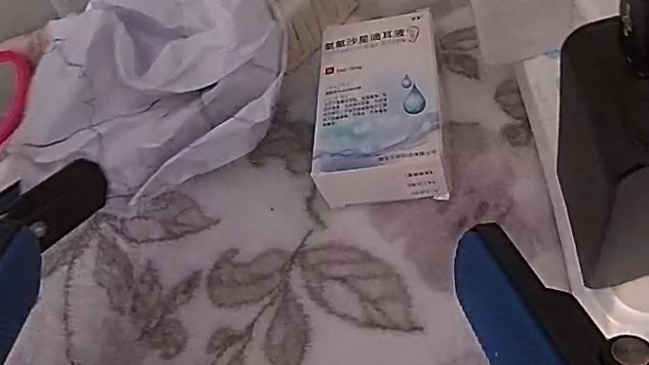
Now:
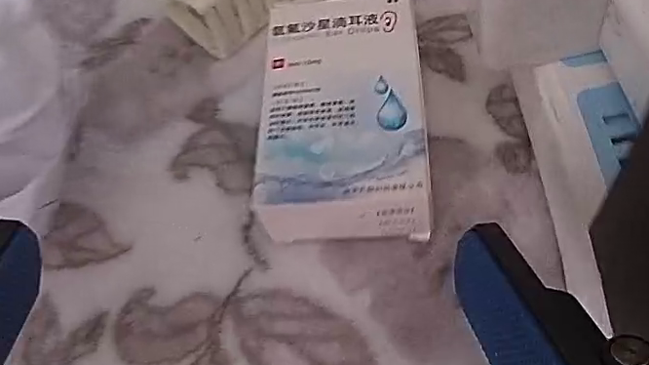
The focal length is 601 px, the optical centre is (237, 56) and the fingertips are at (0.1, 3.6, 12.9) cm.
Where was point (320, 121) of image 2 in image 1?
[361, 110]
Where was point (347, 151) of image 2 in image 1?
[381, 131]
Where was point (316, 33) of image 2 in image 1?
[357, 46]
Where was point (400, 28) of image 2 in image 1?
[422, 38]
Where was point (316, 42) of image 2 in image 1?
[357, 53]
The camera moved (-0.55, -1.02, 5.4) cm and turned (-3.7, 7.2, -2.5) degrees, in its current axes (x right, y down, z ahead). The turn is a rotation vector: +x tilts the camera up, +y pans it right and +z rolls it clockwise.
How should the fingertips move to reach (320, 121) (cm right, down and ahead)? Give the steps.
Match in image 1: (361, 110)
Lens distortion: small
Corrected for the turn = (361, 110) rotated by (3.7, -7.2, 2.5) degrees = (282, 74)
Parallax in y = 74 - 121 = -47 px
Pixels from centre = 74 - 56 = 18 px
Depth = (focal length * move down - pixels from centre * move ahead) / parallax = (601 * (-1.02) - 18 * 5.4) / (-47) = (-613.02 - 97.2) / (-47) = -710.22 / (-47) = 15.1 cm
Right of the camera = (x - centre x) * depth / focal length = (320 - 237) * 15.1 / 601 = 2.1 cm
Down from the camera = (y - centre y) * depth / focal length = (121 - 56) * 15.1 / 601 = 1.6 cm
Offset = (right, down, depth) - fingertips = (2.1, 1.6, 15.1) - (0.1, 3.6, 12.9) = (2.0, -2.0, 2.2) cm
Would the fingertips close on that exact spot? no
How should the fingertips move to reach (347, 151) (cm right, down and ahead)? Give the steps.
Match in image 1: (381, 131)
Lens distortion: small
Corrected for the turn = (381, 131) rotated by (3.7, -7.2, 2.5) degrees = (300, 95)
Parallax in y = 95 - 151 = -56 px
Pixels from centre = 95 - 56 = 39 px
Depth = (focal length * move down - pixels from centre * move ahead) / parallax = (601 * (-1.02) - 39 * 5.4) / (-56) = (-613.02 - 210.6) / (-56) = -823.62 / (-56) = 14.7 cm
Right of the camera = (x - centre x) * depth / focal length = (347 - 237) * 14.7 / 601 = 2.7 cm
Down from the camera = (y - centre y) * depth / focal length = (151 - 56) * 14.7 / 601 = 2.3 cm
Offset = (right, down, depth) - fingertips = (2.7, 2.3, 14.7) - (0.1, 3.6, 12.9) = (2.6, -1.3, 1.8) cm
Would the fingertips close on that exact spot? no
